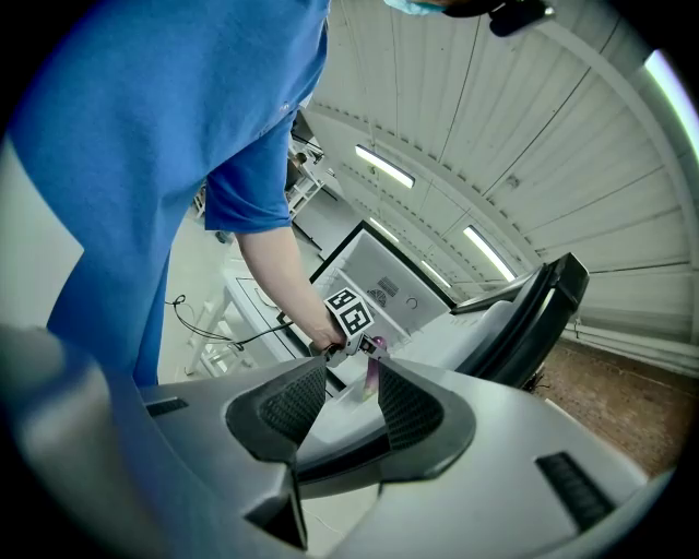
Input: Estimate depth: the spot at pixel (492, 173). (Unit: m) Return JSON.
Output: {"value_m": 1.298}
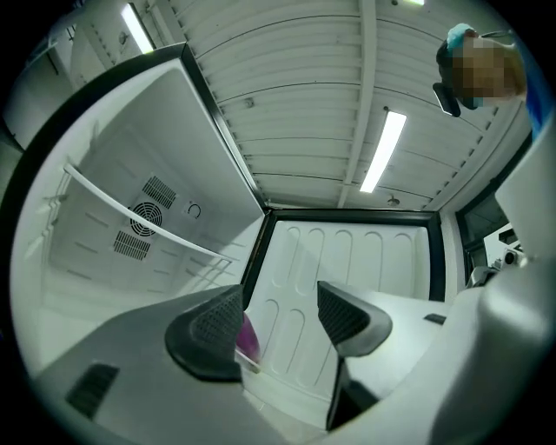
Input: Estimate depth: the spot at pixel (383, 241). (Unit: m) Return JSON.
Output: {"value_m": 0.216}
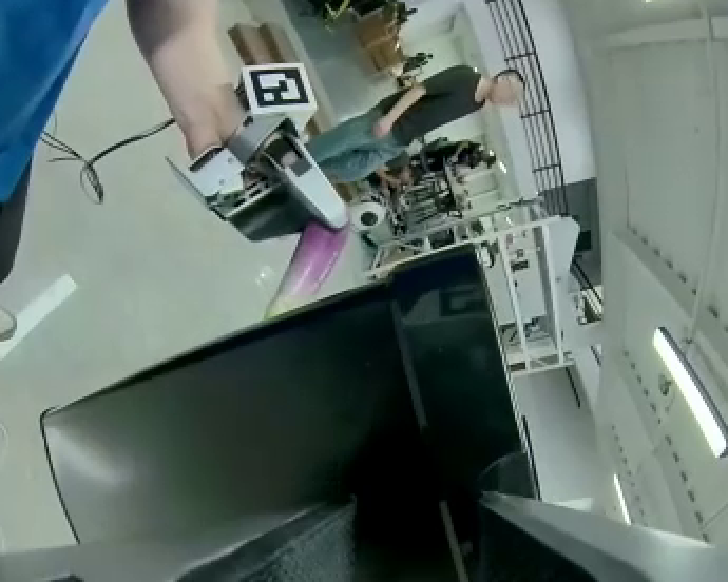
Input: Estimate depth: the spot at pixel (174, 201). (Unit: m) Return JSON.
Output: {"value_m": 1.516}
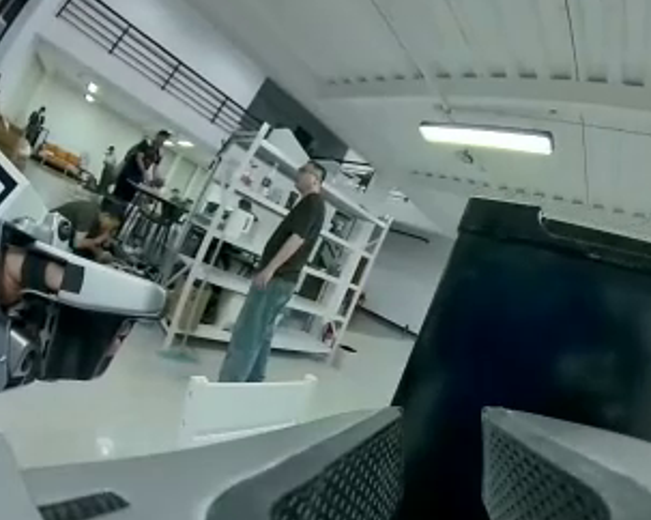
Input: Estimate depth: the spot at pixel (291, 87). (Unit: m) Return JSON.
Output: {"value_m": 3.373}
